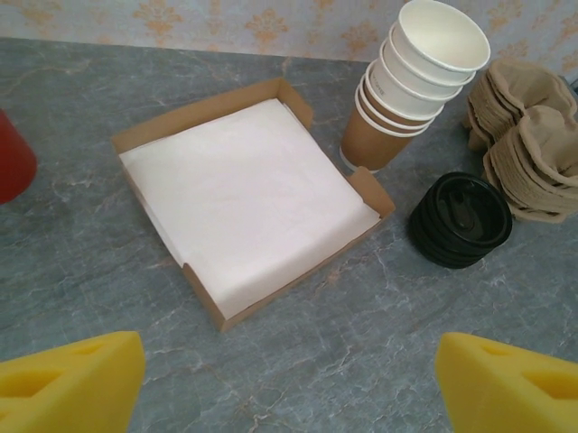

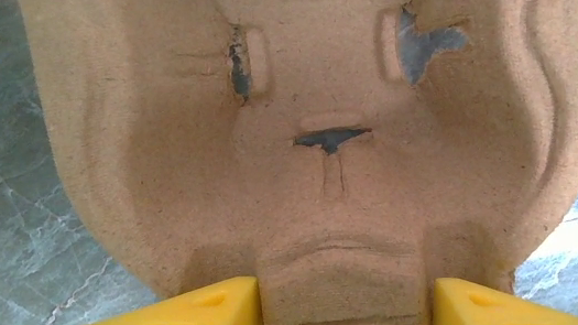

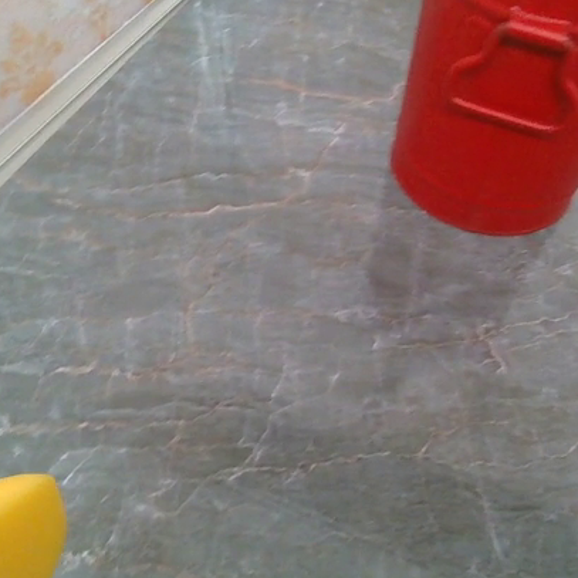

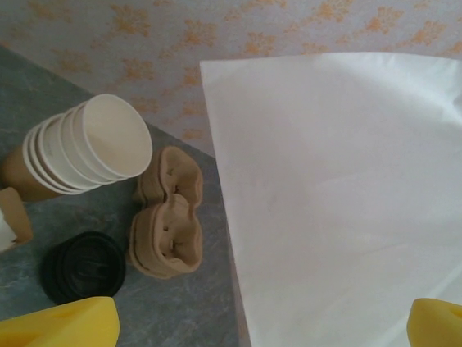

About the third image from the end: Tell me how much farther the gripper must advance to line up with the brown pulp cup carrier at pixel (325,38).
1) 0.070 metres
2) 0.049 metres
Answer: 2)
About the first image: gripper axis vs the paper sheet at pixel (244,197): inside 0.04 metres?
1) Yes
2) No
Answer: 2)
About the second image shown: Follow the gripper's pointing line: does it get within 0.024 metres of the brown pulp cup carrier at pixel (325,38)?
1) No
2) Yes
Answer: 1)
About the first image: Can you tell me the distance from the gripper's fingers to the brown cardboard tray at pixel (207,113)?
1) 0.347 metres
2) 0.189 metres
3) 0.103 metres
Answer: 1)
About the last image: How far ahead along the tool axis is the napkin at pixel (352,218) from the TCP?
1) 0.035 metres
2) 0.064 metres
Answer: 2)
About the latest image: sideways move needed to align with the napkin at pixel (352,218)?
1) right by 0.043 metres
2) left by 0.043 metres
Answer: 1)
